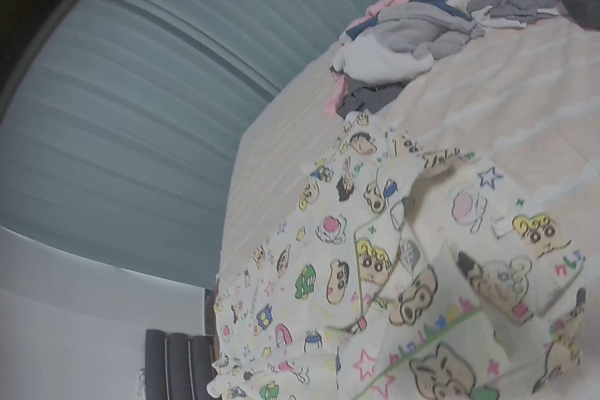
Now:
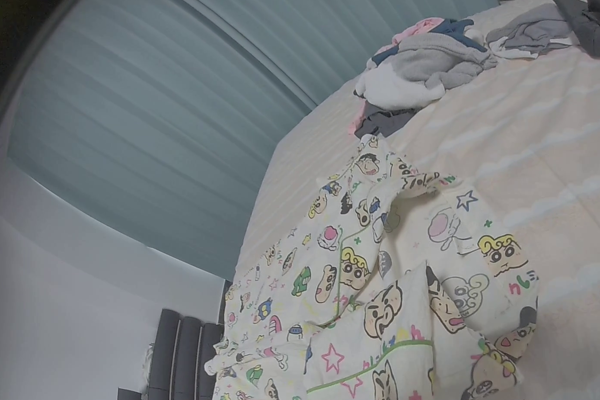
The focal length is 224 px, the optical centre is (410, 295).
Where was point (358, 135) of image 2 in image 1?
[340, 113]
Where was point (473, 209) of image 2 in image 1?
[500, 187]
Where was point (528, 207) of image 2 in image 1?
[556, 184]
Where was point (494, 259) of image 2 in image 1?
[533, 240]
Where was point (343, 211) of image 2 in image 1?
[342, 198]
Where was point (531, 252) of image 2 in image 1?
[569, 231]
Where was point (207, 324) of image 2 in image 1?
[194, 337]
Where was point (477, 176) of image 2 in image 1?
[494, 151]
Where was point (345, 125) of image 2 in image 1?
[320, 105]
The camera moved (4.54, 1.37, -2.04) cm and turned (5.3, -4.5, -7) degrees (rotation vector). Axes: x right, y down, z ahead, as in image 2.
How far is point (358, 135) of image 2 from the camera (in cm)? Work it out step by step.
Match in image 1: (340, 113)
Lens distortion: too large to triangulate
Depth ≈ 38.7 cm
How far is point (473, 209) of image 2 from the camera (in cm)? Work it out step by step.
Match in image 1: (500, 187)
Lens distortion: too large to triangulate
Depth ≈ 20.4 cm
